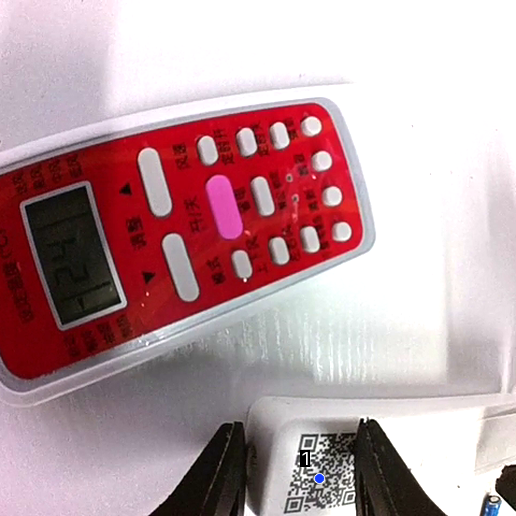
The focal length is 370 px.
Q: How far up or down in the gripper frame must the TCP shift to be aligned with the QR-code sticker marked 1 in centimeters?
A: Down by 0.7 cm.
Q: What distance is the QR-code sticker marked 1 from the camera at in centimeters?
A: 8.8 cm.
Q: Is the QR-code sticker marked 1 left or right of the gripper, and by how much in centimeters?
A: Right by 0.6 cm.
